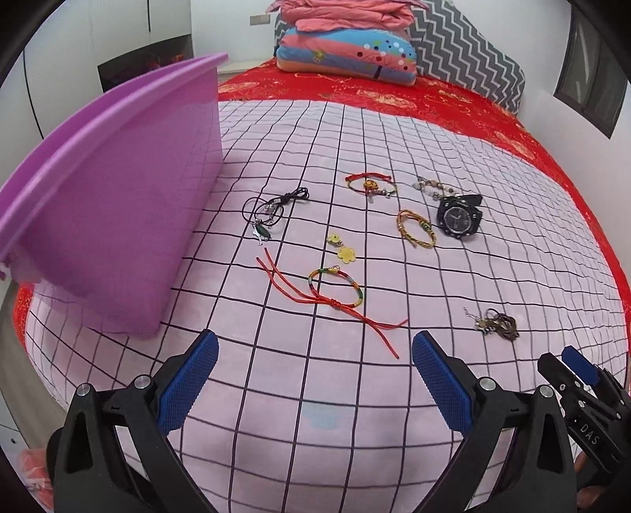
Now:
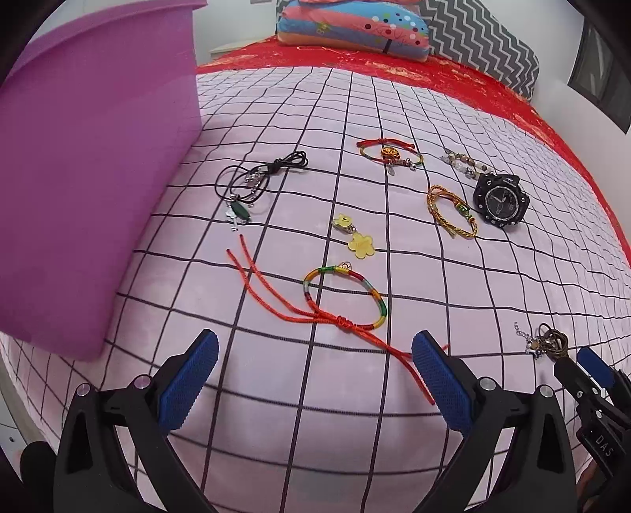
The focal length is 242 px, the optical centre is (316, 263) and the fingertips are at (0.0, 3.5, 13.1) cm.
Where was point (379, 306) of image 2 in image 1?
[358, 293]
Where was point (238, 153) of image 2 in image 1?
[256, 186]
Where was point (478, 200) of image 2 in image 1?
[439, 218]
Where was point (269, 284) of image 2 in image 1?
[286, 279]
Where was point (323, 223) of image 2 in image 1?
[321, 240]
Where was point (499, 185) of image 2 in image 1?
[454, 206]
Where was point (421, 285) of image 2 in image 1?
[389, 280]
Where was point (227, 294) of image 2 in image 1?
[258, 286]
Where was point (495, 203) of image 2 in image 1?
[452, 220]
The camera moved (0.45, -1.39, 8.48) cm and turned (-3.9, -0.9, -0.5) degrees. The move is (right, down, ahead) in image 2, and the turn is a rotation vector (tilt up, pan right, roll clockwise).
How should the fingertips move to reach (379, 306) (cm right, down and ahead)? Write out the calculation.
In image 1: (358, 293)
Lens distortion: small
Corrected for the turn = (358, 293) rotated by (3.9, 0.9, 0.5) degrees = (361, 277)
Shift in y = 277 − 306 = -29 px
Pixels from centre = 277 − 263 = 14 px
Depth = (focal length × move down − pixels from centre × move ahead) ÷ shift = (242 × (-1.39) − 14 × 8.48) ÷ (-29) = (-336.38 − 118.72) ÷ (-29) = -455.1 ÷ (-29) = 15.7 cm
Right of the camera ≈ 4.3 cm
Down from the camera ≈ 2.9 cm
From the fingertips = (right, down, depth) − fingertips = (4.3, 2.9, 15.7) − (0.0, 3.5, 13.1) = (4.3, -0.6, 2.6) cm
Between the fingers? no
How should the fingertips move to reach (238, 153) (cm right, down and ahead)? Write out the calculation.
In image 1: (256, 186)
Lens distortion: too large to triangulate
Depth ≈ 22.4 cm
Right of the camera ≈ -8.0 cm
Down from the camera ≈ -11.5 cm
From the fingertips = (right, down, depth) − fingertips = (-8.0, -11.5, 22.4) − (0.0, 3.5, 13.1) = (-8.0, -15.0, 9.3) cm
Between the fingers? no
